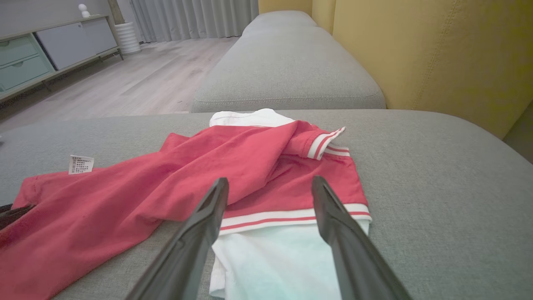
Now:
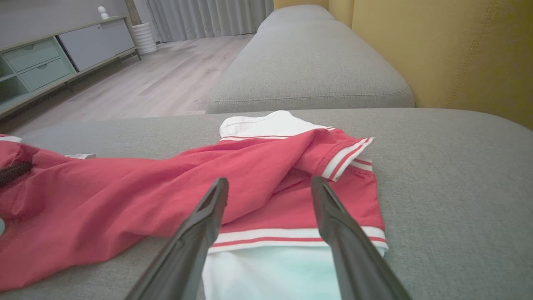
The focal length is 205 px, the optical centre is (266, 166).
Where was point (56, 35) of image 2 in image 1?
[34, 32]
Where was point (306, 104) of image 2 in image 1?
[286, 105]
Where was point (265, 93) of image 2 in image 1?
[247, 95]
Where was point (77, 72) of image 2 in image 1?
[56, 71]
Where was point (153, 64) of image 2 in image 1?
[136, 64]
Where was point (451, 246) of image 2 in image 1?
[401, 223]
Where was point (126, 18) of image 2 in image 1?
[108, 17]
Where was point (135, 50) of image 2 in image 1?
[118, 49]
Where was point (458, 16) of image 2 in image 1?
[422, 26]
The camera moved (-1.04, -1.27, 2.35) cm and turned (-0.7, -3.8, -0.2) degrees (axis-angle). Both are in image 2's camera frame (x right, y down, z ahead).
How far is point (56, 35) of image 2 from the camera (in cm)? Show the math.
In image 1: (34, 32)
Lens distortion: too large to triangulate
Depth ≈ 159.9 cm
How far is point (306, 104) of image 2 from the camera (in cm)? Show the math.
In image 1: (286, 105)
Lens distortion: small
Corrected for the turn = (286, 105) rotated by (0.7, 3.8, 0.2) degrees = (300, 102)
Disparity in x = 300 - 306 = -6 px, too small to triangulate
Depth ≈ 50.8 cm
